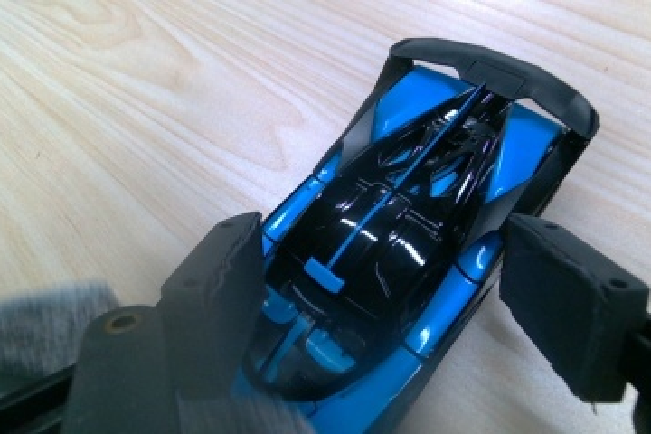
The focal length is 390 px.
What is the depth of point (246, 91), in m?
0.181
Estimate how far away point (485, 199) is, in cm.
10.6
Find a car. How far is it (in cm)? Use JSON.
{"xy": [451, 158], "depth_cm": 11.1}
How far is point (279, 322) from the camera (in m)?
0.101
